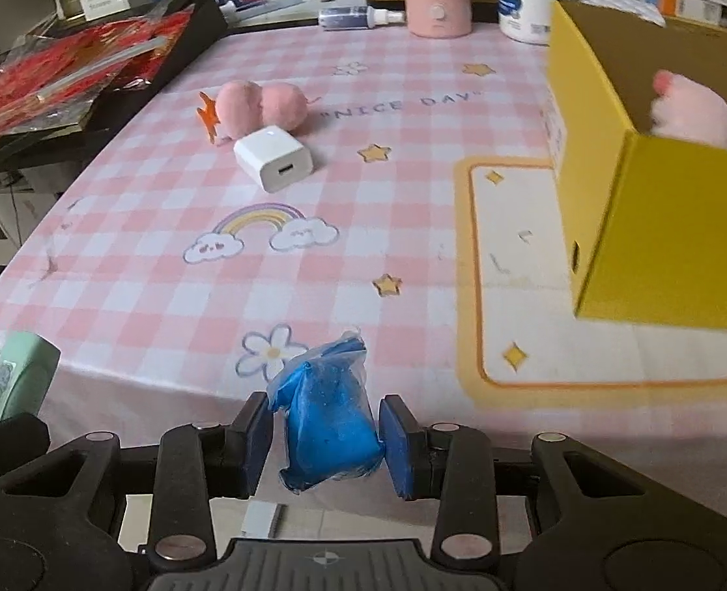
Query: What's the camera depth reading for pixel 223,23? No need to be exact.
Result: The depth is 69 centimeters.
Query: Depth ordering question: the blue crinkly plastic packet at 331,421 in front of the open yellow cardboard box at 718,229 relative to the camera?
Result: Yes
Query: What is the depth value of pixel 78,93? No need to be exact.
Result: Somewhere near 45 centimeters.
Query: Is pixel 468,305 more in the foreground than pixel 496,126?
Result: Yes
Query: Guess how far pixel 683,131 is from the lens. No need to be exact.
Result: It's 28 centimeters away.
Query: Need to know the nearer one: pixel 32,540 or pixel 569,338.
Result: Pixel 32,540 is closer.
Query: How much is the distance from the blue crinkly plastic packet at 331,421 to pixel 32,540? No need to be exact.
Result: They're about 9 centimeters apart.
